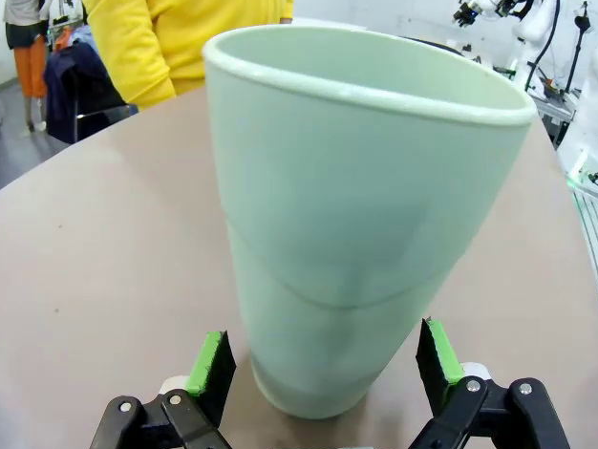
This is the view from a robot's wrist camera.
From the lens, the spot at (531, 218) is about thirty-two centimetres away.
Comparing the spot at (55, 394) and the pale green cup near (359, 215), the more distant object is the spot at (55, 394).
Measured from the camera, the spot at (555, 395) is seventeen centimetres away.
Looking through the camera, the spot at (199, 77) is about fifty-nine centimetres away.
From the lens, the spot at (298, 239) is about eight centimetres away.
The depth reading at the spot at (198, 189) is thirty-one centimetres.
